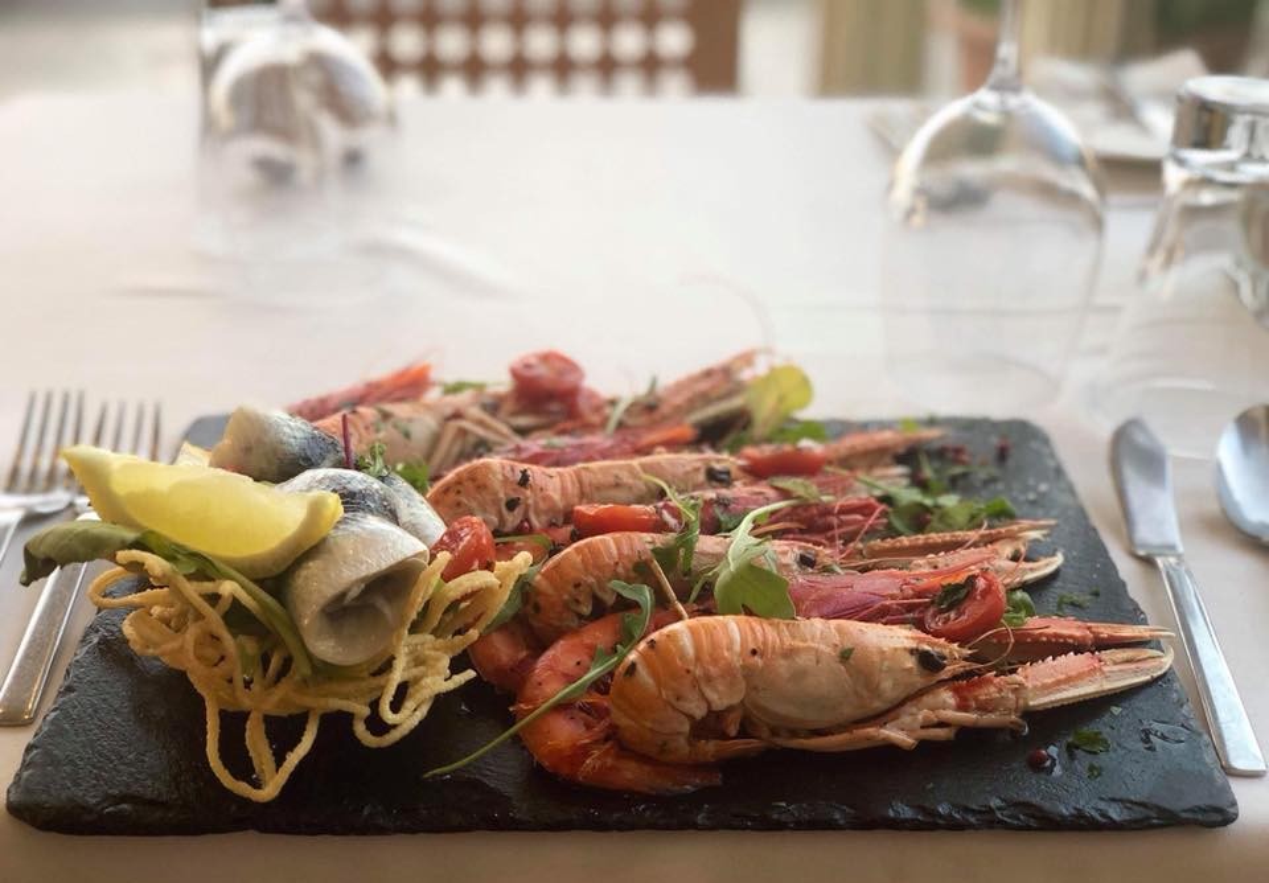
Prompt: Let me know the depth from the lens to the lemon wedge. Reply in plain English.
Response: Its depth is about 536mm.

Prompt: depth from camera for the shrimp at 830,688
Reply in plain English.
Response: That's 545mm.

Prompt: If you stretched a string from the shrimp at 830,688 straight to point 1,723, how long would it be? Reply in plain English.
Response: roughly 207mm

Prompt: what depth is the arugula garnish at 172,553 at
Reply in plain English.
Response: About 544mm from the camera.

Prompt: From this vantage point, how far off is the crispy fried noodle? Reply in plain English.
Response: Around 545mm.

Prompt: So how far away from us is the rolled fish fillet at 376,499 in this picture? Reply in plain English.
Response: I'd estimate 560mm.

